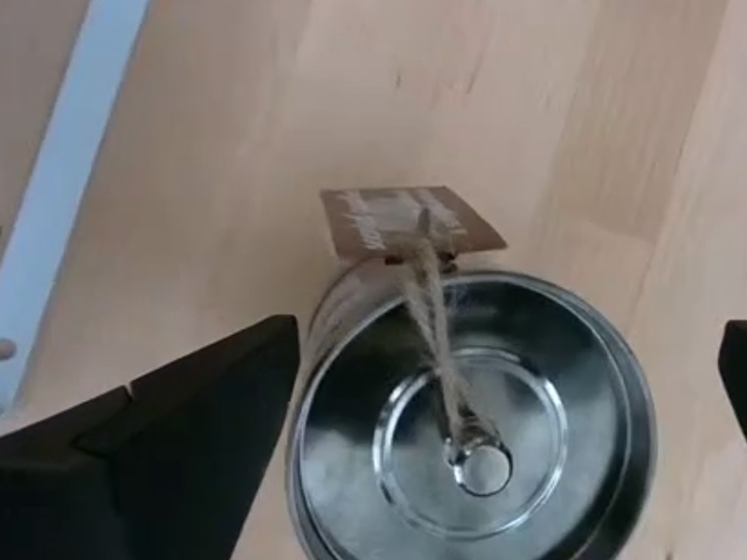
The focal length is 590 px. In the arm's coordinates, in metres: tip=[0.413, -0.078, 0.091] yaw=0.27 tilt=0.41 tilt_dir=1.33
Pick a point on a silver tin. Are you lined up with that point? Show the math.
Silver tin: at (471, 408)
Going straight down, the gripper lands at: (486, 331)
Offset right in the image ≈ -0.003 m
Offset up in the image ≈ -0.016 m
Image right, in the arm's axes = (cos(yaw), sin(yaw)) = (cos(0.27), sin(0.27)) = (0.964, 0.267)
Image up, in the arm's axes = (-sin(yaw), cos(yaw)) = (-0.267, 0.964)
Move = offset right × image right + offset up × image up = -0.003 × (0.964, 0.267) + (-0.016) × (-0.267, 0.964) = (0.001, -0.016) m
Goal = tip + move = (0.413, -0.078) + (0.001, -0.016) = (0.414, -0.094) m
Distance to move = √(0.001² + (-0.016)²) = 0.016 m
Lined up (within 0.02 m)? 0.016 < 0.02, so yes
